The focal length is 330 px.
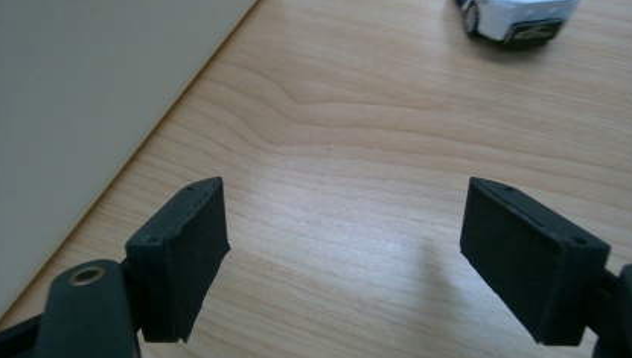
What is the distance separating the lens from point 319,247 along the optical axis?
0.407 feet

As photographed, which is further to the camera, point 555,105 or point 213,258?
point 555,105

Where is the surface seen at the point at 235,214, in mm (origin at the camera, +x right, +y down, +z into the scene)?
(-32, 14, 133)

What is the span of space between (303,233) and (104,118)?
89mm

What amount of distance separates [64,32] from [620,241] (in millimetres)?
202

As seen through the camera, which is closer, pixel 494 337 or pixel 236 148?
pixel 494 337

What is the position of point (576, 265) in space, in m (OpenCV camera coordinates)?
(0.049, 0.016, 0.061)

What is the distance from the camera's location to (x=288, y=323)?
0.113 metres

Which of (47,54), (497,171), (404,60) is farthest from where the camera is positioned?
(404,60)

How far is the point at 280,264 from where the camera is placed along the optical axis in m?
0.122

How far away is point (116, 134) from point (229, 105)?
0.163 ft

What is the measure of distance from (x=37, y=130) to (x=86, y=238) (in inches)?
1.86

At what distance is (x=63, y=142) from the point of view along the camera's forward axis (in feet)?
0.382

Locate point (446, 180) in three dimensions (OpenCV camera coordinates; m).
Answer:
(0.052, 0.001, 0.132)

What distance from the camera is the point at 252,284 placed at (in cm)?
12.0

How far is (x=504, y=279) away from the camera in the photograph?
78mm

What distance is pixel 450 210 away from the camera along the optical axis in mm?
127

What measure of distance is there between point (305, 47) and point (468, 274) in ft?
0.429

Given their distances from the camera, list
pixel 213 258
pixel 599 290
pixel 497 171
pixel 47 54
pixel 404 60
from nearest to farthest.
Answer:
pixel 599 290 → pixel 213 258 → pixel 47 54 → pixel 497 171 → pixel 404 60

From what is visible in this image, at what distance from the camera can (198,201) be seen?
0.255 feet

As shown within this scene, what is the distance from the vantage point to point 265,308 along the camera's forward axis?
0.116 m

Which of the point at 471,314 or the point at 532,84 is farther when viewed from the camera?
the point at 532,84

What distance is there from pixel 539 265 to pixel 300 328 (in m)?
0.075
